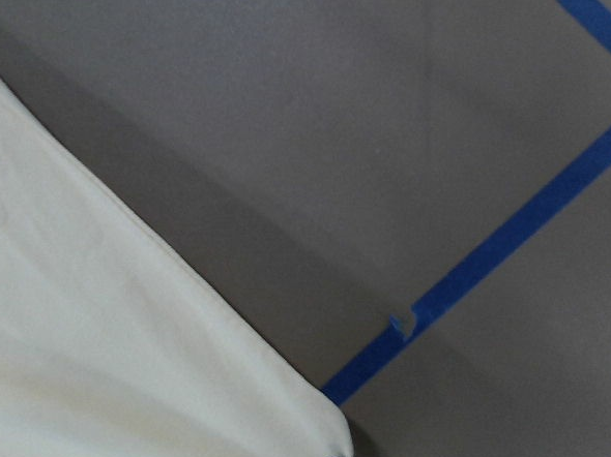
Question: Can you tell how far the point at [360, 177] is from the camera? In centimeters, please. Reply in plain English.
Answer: Maybe 18.3 centimetres.

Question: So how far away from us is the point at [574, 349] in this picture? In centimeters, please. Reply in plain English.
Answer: Looks like 17.4 centimetres.

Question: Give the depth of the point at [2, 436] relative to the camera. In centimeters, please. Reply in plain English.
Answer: About 18.9 centimetres.

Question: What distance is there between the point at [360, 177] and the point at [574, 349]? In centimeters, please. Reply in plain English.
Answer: That's roughly 10.0 centimetres.

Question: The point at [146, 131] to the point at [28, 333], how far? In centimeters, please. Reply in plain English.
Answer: I get 9.5 centimetres.

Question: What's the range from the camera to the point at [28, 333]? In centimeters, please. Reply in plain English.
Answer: The camera is 19.6 centimetres from the point at [28, 333].

